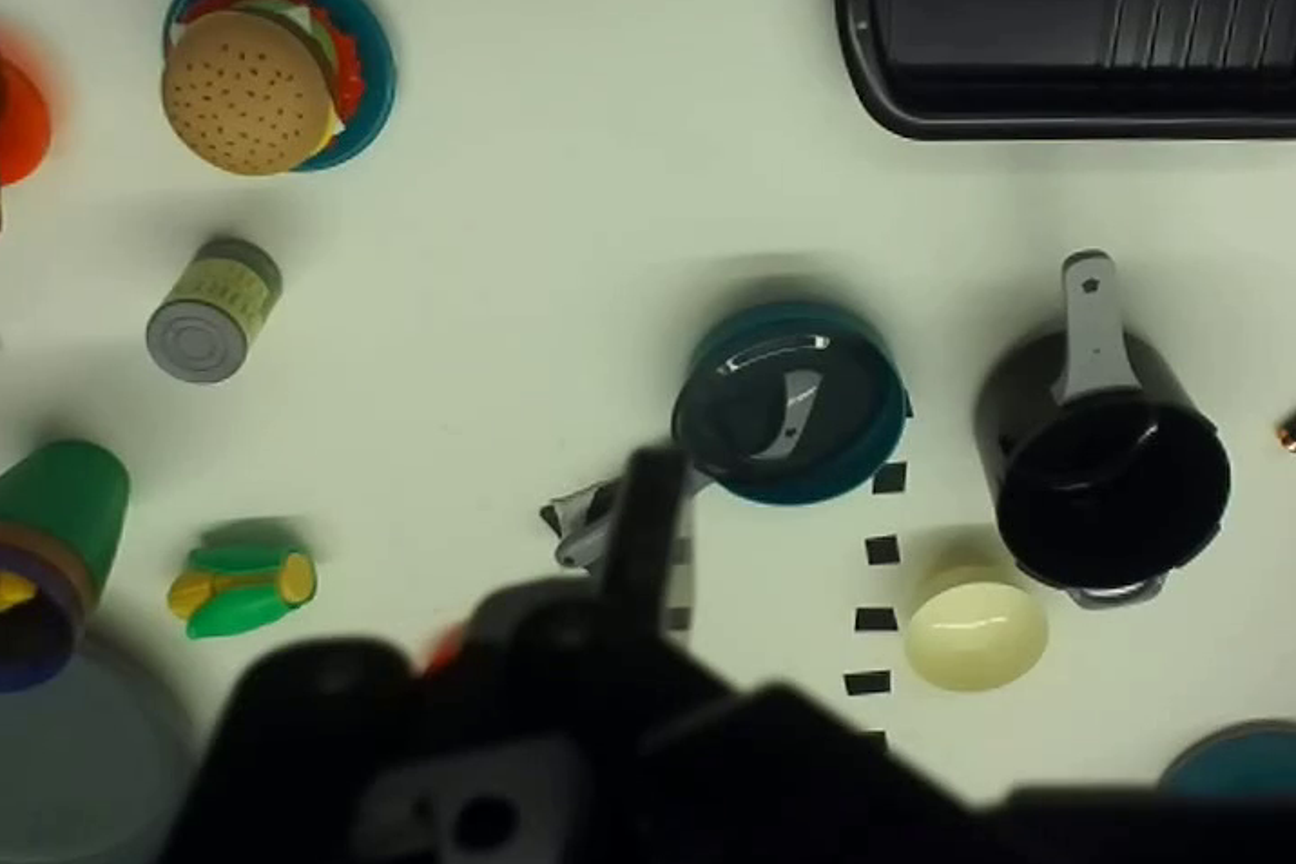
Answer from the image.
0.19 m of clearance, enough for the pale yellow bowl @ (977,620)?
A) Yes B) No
A
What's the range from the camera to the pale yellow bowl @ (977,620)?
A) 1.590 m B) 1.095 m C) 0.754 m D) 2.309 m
C
